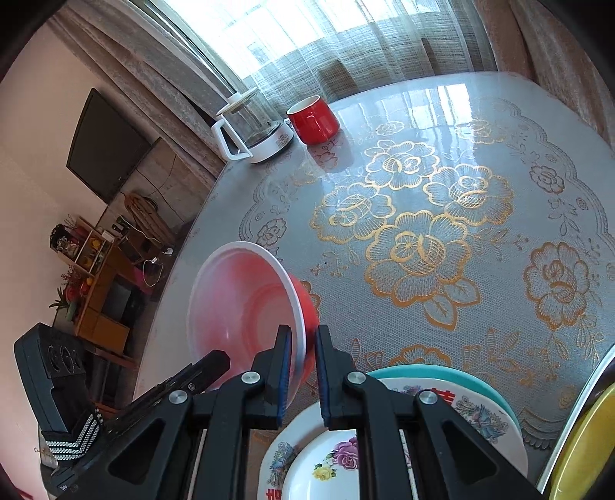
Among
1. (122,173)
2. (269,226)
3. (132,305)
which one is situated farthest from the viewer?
(132,305)

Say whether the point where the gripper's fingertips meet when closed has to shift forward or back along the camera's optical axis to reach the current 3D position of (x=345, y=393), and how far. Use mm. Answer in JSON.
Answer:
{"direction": "back", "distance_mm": 55}

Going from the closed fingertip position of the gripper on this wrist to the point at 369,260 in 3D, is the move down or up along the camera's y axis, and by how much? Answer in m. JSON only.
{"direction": "up", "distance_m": 0.045}

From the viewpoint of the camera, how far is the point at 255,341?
0.590 feet

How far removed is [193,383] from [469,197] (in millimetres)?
324

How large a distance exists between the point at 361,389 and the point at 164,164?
5.228ft

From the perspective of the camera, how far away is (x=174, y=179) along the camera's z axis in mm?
1305

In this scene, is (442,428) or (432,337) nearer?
(442,428)

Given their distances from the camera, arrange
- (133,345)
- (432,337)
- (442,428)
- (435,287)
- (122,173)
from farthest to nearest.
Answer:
(133,345) > (122,173) > (435,287) > (432,337) > (442,428)

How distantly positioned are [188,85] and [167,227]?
1.253 metres

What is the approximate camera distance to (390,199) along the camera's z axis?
27.5cm

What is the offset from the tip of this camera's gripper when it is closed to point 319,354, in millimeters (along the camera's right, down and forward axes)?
(6, 0, -33)

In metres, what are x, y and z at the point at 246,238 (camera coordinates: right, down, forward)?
(-0.093, -0.051, 0.389)

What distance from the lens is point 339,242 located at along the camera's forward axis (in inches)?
11.06

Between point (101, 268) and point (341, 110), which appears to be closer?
point (341, 110)

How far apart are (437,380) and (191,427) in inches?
5.54

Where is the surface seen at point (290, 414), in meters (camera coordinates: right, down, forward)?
(-0.012, 0.142, 0.200)

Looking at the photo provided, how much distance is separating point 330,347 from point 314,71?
0.976m

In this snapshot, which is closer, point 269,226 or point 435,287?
point 435,287

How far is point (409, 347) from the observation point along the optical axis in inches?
7.10

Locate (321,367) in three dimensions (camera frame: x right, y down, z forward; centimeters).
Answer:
(0.8, 3.9, 8.8)

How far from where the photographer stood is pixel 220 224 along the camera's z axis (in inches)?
18.68

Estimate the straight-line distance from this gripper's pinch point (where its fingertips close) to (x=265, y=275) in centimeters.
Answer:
6.3

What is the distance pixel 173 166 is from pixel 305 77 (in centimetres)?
97.0

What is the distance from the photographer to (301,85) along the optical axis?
72.2cm

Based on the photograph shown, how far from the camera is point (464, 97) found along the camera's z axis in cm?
30.5

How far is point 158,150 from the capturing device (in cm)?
111.1
